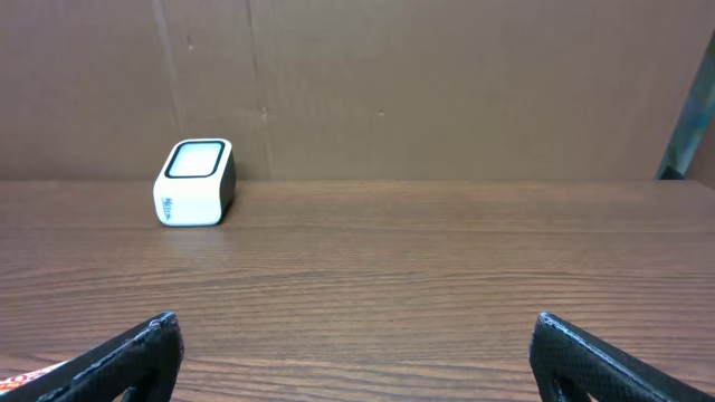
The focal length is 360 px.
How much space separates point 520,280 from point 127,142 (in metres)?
0.651

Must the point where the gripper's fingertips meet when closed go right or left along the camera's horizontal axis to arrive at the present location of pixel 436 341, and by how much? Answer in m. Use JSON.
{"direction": "right", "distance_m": 0.072}

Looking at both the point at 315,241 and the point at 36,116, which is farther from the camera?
the point at 36,116

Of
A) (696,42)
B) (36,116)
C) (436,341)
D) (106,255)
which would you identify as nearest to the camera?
(436,341)

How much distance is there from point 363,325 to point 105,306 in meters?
0.260

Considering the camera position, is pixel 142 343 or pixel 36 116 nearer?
pixel 142 343

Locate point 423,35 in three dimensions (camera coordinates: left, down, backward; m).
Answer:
(-0.104, -0.245, -0.537)

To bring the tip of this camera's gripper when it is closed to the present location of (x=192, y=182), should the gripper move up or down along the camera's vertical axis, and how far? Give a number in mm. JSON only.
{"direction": "up", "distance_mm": 58}

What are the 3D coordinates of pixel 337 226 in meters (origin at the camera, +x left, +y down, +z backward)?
(0.022, 0.036, -0.497)

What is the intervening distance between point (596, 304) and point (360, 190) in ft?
1.169

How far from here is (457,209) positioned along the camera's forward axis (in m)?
0.536

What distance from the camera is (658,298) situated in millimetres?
362

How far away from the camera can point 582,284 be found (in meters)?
0.384

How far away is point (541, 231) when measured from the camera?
0.479m

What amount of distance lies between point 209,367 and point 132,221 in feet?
1.032

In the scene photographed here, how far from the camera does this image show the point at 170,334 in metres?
0.091

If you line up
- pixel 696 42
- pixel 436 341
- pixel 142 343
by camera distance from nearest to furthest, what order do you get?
pixel 142 343 → pixel 436 341 → pixel 696 42

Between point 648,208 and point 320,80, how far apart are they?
0.533 meters

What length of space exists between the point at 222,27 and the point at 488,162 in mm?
478

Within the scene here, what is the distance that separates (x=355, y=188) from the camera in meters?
0.606

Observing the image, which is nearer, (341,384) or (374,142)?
(341,384)

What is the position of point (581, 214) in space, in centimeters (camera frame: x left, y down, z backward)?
(-32.8, 2.2, -51.9)

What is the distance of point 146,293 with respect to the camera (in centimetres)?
37.9

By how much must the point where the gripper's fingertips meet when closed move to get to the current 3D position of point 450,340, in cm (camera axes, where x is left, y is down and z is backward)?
(-8.5, 8.9, -22.4)

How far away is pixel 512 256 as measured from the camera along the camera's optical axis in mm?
430

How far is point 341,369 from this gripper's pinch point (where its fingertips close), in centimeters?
22.3

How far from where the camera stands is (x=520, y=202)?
1.813 feet
